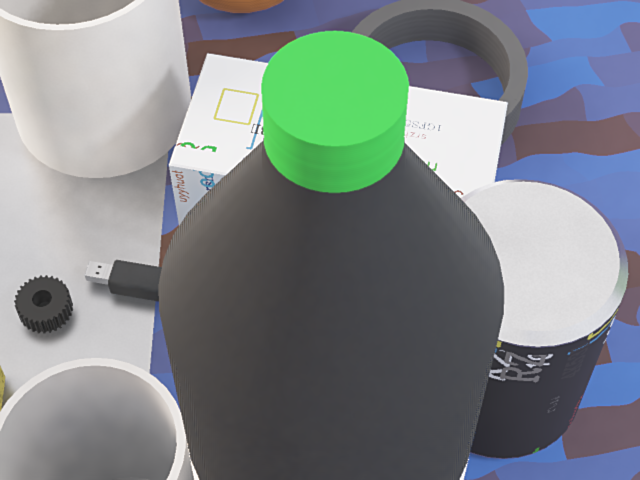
Question: I want to know how far the plug at <126, 278> is from the camera.
Answer: 580 mm.

Question: I want to know how far pixel <74, 3> is from the camera.
Answer: 642 mm.

Question: I want to know how far the bottle at <331, 289> is from the camera.
Answer: 276 mm.

Question: I want to know how far the can at <545, 310> is from the camera.
Answer: 458 mm.

Question: I want to know how far the gear at <47, 313> is from the camera.
Answer: 571 mm.

Question: I want to know how far pixel <616, 326> is from the camera.
Answer: 580 mm.

Question: i need the depth for pixel <20, 123>
Answer: 615 mm.

Question: Does pixel <158, 433> appear closer to the camera than pixel <431, 310> in this picture? Write 1 for yes and 0 for no.
Answer: 0

